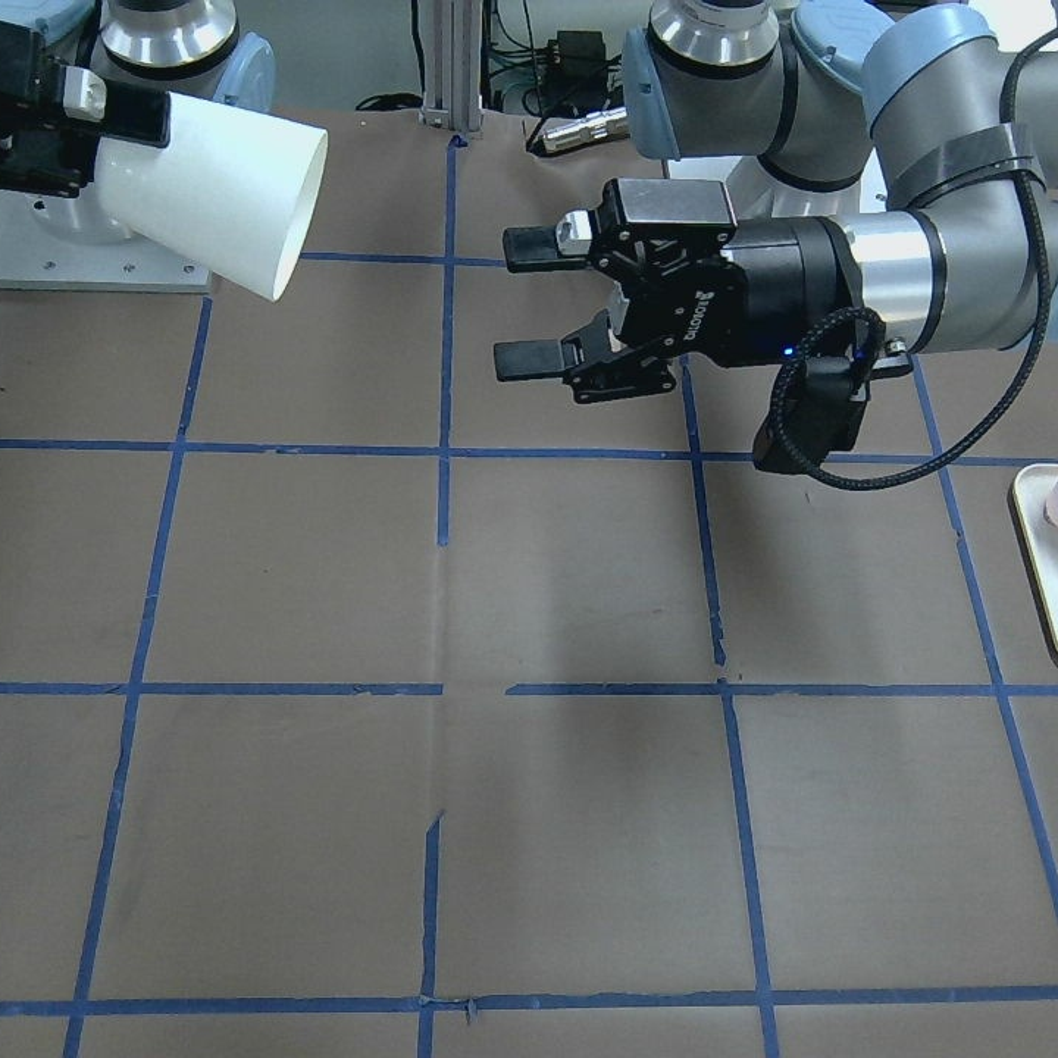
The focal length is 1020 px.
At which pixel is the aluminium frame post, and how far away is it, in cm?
(453, 100), 116.1 cm
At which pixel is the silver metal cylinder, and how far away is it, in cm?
(598, 127), 118.0 cm
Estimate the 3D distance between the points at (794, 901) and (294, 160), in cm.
63.5
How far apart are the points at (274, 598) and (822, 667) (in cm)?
47.8
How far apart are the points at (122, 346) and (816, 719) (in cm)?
74.7
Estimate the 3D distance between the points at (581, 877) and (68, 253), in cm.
79.8
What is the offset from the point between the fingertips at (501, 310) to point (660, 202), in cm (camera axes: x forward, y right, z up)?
-5.6, 7.4, 3.7
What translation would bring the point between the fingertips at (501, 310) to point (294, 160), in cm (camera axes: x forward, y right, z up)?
-9.2, -8.6, 4.3
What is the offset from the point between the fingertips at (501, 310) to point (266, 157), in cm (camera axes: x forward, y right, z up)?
-9.4, -9.7, 4.4
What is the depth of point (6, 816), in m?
0.79
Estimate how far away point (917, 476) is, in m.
0.99
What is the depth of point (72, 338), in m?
1.02
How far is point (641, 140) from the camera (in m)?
0.96
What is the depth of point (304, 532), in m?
0.92
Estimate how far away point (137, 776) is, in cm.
80.2
